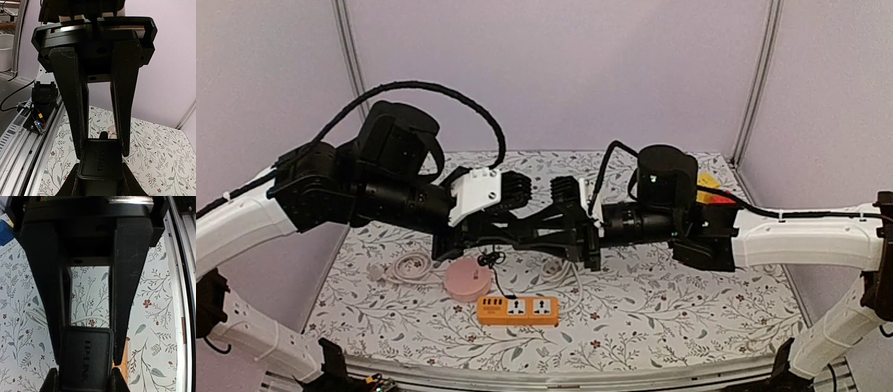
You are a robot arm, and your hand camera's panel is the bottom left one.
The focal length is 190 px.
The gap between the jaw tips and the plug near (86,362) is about 15 mm.
